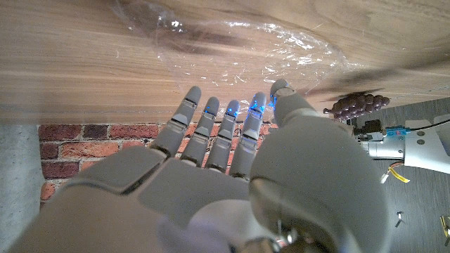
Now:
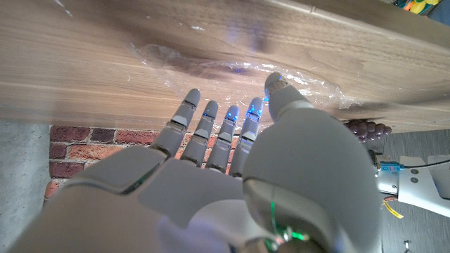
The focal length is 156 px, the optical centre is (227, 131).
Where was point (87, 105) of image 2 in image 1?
[75, 95]
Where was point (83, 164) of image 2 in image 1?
[77, 162]
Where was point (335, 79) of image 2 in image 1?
[338, 40]
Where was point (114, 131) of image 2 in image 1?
[107, 127]
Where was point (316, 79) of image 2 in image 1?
[319, 41]
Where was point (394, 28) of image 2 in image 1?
out of view
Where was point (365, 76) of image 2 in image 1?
[370, 35]
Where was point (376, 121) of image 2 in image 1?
[374, 94]
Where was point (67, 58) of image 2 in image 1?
[44, 29]
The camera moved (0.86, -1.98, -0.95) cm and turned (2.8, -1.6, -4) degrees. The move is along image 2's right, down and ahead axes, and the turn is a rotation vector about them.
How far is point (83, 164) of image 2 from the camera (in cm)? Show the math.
In image 1: (77, 162)
Lens distortion: small
Corrected for the turn = (77, 162) rotated by (-2.8, 1.6, 4) degrees = (82, 159)
Disparity in y = 159 − 164 = -5 px, too small to triangulate
Depth by eye ≈ 65.1 cm
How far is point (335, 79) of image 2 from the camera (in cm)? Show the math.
In image 1: (338, 40)
Lens distortion: small, but non-square pixels can throw off triangulation
Depth by eye ≈ 19.1 cm
